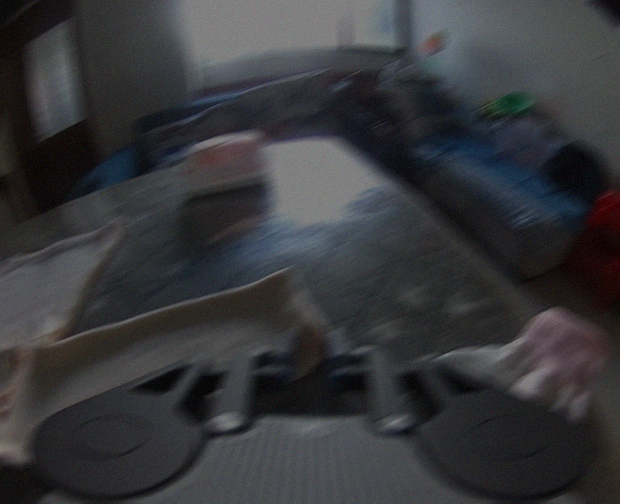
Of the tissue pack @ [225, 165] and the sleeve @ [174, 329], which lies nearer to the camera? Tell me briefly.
The sleeve, I think.
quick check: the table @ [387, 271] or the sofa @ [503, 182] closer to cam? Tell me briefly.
Looks like the table.
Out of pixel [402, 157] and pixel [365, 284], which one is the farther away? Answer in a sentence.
I think pixel [402, 157].
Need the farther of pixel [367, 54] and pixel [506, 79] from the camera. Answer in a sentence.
Pixel [367, 54] lies farther out.
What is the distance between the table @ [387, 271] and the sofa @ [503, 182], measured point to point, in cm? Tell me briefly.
Roughly 131.3 centimeters in a straight line.
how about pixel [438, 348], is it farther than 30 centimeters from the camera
No
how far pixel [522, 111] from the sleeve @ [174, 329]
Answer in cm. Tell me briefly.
~199.9 centimeters
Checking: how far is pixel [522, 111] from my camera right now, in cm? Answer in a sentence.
I'd say 119.7 centimeters.
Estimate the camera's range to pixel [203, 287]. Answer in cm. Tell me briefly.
Somewhere near 22.2 centimeters.
